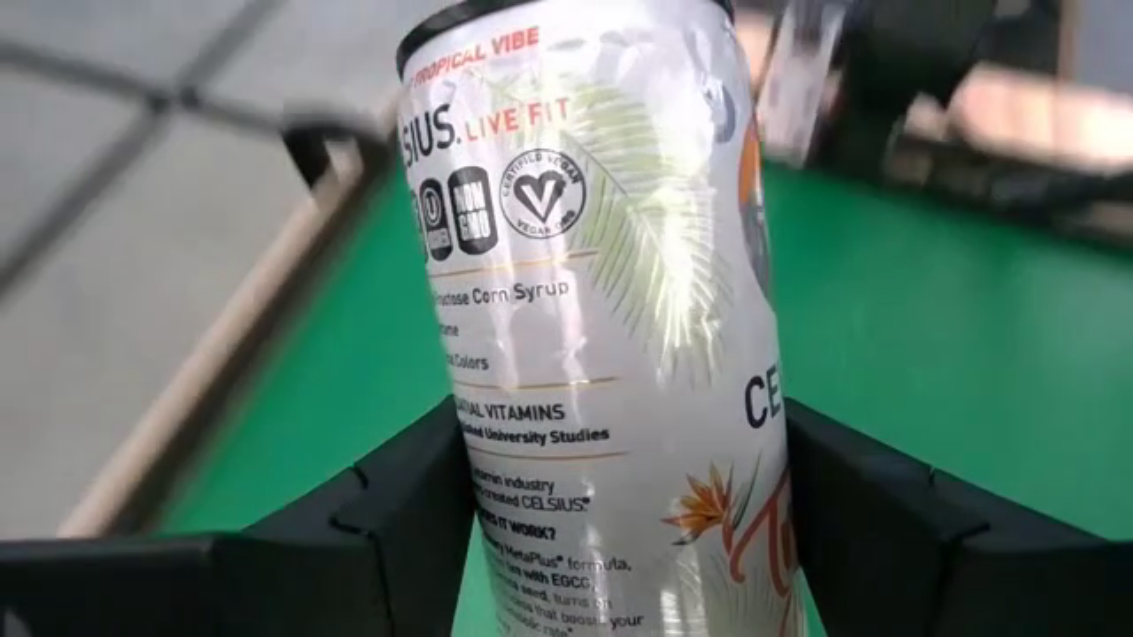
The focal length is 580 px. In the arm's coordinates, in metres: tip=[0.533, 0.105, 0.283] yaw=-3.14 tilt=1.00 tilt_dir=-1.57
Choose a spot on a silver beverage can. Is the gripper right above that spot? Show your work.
Silver beverage can: at (602, 303)
Spot straight below the gripper: (624, 423)
Offset right in the image ≈ -0.006 m
Offset up in the image ≈ -0.002 m
Image right, in the arm's axes = (cos(yaw), sin(yaw)) = (cos(-3.14), sin(-3.14)) = (-1.000, -0.002)
Image up, in the arm's axes = (-sin(yaw), cos(yaw)) = (0.002, -1.000)
Move = offset right × image right + offset up × image up = -0.006 × (-1.000, -0.002) + (-0.002) × (0.002, -1.000) = (0.006, 0.002) m
Target = tip + move = (0.533, 0.105) + (0.006, 0.002) = (0.539, 0.107) m
Length of the move = √(0.006² + 0.002²) = 0.006 m
Lined up (within 0.02 m)? 0.006 < 0.02, so yes
